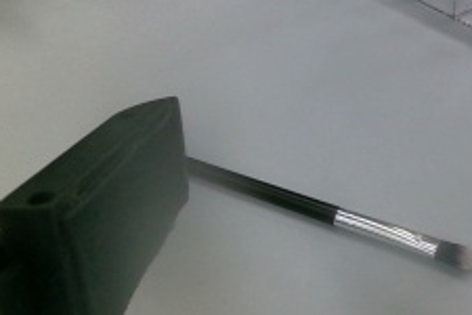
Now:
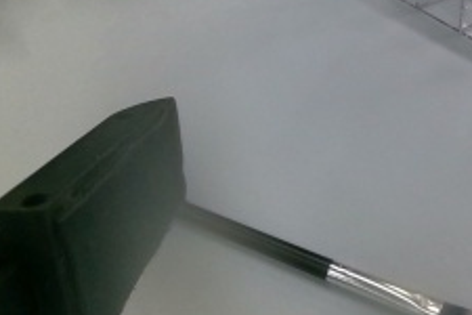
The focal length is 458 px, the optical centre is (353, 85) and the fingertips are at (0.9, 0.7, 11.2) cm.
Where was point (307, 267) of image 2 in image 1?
[316, 213]
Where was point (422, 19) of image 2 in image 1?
[418, 8]
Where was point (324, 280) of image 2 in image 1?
[332, 225]
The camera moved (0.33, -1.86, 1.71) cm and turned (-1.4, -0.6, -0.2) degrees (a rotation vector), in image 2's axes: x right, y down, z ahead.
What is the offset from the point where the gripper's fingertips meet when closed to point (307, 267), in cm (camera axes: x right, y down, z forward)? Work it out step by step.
Match in image 1: (316, 213)
Lens distortion: small
With the camera's turn undone = (316, 213) rotated by (1.4, 0.6, 0.2) degrees = (321, 201)
Shift in y = 201 - 267 = -66 px
Pixels from centre = 201 - 85 = 116 px
Depth = (focal length * move down - pixels from centre * move ahead) / shift = (458 * (-1.86) - 116 * 1.71) / (-66) = (-851.88 - 198.36) / (-66) = -1050.24 / (-66) = 15.9 cm
Right of the camera = (x - centre x) * depth / focal length = (307 - 353) * 15.9 / 458 = -1.6 cm
Down from the camera = (y - centre y) * depth / focal length = (267 - 85) * 15.9 / 458 = 6.3 cm
From the fingertips = (right, down, depth) - fingertips = (-1.6, 6.3, 15.9) - (0.9, 0.7, 11.2) = (-2.5, 5.6, 4.7) cm
Would closing now pinch that exact spot? no
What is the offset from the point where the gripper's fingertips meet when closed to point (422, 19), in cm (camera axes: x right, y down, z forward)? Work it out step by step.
Match in image 1: (418, 8)
Lens distortion: small, but the shift is too small to rely on once the turn is undone
Estimated depth ≈ 30.9 cm
Right of the camera = (x - centre x) * depth / focal length = (422 - 353) * 30.9 / 458 = 4.7 cm
Down from the camera = (y - centre y) * depth / focal length = (19 - 85) * 30.9 / 458 = -4.5 cm
From the fingertips = (right, down, depth) - fingertips = (4.7, -4.5, 30.9) - (0.9, 0.7, 11.2) = (3.8, -5.2, 19.7) cm
Would closing now pinch that exact spot? no
